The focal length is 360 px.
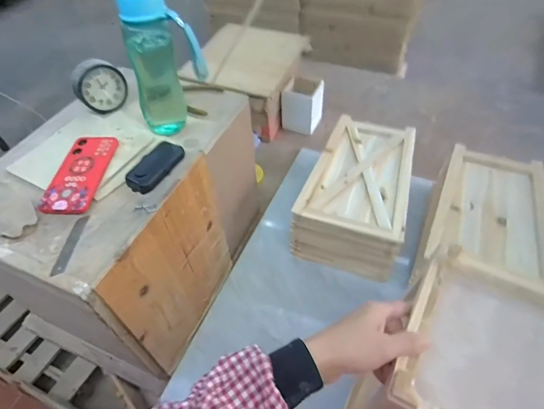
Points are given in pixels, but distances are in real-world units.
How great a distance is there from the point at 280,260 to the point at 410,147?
43.6cm

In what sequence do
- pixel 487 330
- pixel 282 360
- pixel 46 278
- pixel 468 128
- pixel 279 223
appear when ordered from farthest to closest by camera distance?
pixel 468 128 → pixel 279 223 → pixel 46 278 → pixel 487 330 → pixel 282 360

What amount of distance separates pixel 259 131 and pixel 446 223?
64.7 centimetres

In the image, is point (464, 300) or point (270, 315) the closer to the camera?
point (464, 300)

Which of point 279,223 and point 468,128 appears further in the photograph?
point 468,128

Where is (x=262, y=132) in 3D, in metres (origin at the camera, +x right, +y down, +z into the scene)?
(-0.030, -0.236, 1.187)

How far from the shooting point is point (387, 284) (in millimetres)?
838

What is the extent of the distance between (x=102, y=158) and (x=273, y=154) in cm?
60.1

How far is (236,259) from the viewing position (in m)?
0.920

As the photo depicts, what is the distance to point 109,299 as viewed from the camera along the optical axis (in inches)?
19.71

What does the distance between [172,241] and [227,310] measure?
0.285 m

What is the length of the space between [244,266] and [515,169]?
0.705 metres

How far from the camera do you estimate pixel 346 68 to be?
52.89 inches

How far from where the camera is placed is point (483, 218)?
798 millimetres

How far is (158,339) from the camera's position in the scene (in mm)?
664

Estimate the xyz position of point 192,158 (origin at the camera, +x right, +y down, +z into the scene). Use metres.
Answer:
(-0.137, -0.079, 0.618)

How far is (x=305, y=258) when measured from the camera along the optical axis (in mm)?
884

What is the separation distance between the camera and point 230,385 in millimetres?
339

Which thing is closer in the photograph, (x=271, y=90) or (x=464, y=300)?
(x=464, y=300)

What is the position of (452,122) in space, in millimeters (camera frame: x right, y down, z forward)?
(742, -338, 1482)

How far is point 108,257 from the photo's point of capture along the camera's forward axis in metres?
0.505

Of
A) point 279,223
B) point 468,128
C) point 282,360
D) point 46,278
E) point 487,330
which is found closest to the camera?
point 282,360

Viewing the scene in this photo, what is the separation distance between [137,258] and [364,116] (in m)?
1.100
